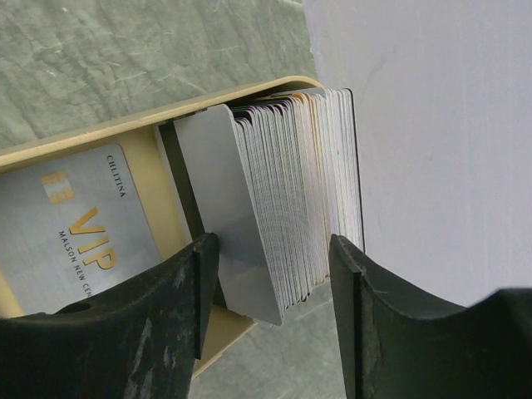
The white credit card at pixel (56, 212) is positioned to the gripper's left.
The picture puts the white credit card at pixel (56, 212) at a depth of 13.7 centimeters.
